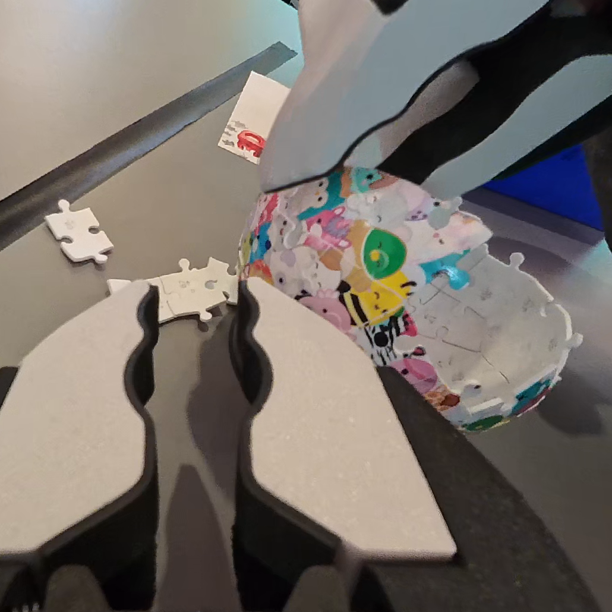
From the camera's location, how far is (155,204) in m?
0.262

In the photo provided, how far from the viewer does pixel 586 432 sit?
328 millimetres

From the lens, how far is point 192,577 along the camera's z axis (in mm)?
154

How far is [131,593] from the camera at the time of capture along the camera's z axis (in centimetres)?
14.1

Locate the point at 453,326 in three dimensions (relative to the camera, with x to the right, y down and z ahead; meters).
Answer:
(0.060, 0.010, 0.229)

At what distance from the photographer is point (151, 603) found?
142 mm

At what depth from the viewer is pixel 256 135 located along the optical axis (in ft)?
1.209

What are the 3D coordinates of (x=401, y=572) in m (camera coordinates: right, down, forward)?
(0.011, 0.034, 0.063)

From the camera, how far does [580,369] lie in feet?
1.230

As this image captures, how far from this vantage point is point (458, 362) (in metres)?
0.211

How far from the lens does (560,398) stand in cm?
33.9
